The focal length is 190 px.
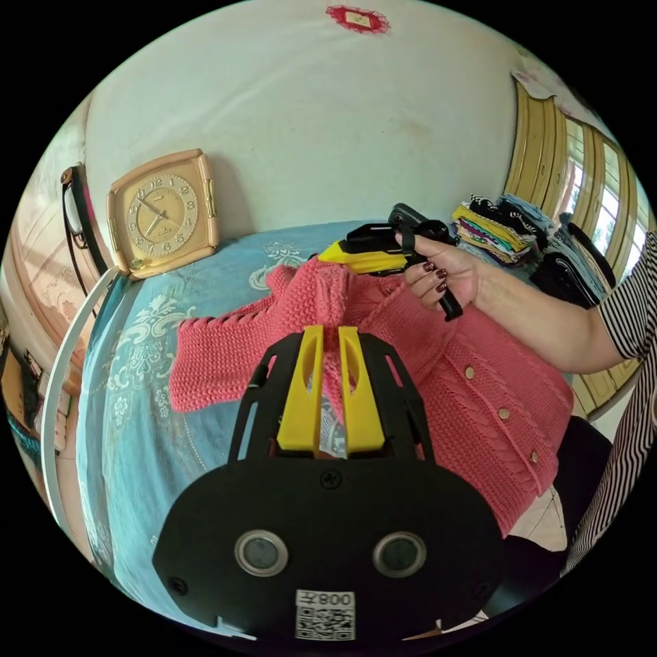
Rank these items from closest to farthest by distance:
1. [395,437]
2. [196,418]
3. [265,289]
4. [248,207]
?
[395,437] → [196,418] → [265,289] → [248,207]

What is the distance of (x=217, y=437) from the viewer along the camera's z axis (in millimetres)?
229

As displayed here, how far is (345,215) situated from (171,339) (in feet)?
2.674

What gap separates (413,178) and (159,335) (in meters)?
1.210

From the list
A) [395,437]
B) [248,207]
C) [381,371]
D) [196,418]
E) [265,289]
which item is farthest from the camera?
[248,207]

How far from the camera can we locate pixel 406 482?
45 mm

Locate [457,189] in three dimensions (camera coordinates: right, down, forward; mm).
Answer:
(802, -923, 869)

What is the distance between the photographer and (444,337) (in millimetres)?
336

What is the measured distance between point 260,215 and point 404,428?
829 mm

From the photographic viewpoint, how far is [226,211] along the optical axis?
57.7 centimetres

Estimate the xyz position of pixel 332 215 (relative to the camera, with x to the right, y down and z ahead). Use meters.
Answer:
(0.001, -0.520, 0.753)

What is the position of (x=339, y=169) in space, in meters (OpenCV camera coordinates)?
(0.029, -0.669, 0.615)

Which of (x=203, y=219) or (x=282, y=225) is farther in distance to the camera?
(x=282, y=225)

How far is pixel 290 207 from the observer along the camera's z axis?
667mm

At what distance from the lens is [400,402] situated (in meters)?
0.076

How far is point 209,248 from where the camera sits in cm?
54.0

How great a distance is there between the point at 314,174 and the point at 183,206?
0.500m

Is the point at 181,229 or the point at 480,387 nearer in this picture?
the point at 480,387

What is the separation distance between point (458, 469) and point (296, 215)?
0.903 meters

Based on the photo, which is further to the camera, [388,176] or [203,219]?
[388,176]

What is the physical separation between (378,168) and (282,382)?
3.220ft

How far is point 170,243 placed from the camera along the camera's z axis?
0.484 meters

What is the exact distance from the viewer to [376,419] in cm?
7.0
